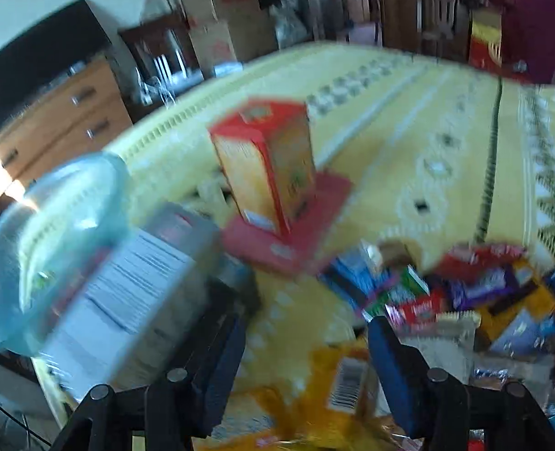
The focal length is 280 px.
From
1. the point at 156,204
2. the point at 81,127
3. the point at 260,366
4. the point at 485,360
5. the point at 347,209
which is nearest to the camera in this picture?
the point at 485,360

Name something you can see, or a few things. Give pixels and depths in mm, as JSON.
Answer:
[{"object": "flat pink box", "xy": [302, 224], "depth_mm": 335}]

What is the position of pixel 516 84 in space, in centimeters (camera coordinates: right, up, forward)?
(82.6, 54.1, 62.8)

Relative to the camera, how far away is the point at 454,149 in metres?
0.408

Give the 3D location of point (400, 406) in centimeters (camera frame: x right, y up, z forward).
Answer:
(3.5, -5.3, 6.3)

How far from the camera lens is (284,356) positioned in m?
0.245

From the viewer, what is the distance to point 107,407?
0.180ft

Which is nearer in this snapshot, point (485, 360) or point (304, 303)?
point (485, 360)

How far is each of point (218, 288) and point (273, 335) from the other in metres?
0.085

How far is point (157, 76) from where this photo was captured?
51.73 inches

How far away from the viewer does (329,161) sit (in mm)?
430

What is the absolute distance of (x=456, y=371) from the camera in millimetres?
150

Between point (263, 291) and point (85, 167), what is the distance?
0.358 m

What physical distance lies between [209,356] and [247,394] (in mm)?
178

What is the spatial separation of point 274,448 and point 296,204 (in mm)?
247

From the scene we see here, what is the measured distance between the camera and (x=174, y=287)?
0.546 ft

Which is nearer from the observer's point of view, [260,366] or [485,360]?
[485,360]

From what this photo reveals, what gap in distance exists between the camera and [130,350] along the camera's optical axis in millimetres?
138
